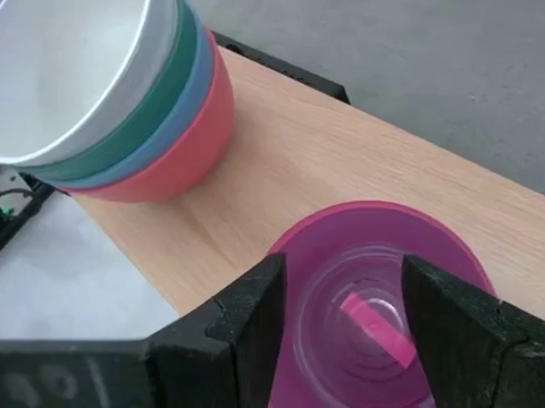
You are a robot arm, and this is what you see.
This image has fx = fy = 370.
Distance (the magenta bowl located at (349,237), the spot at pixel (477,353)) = 143 mm
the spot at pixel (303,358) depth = 197 mm
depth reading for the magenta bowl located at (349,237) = 204 mm
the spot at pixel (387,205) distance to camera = 191 mm
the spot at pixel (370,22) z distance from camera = 1550 mm
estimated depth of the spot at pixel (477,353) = 62 mm
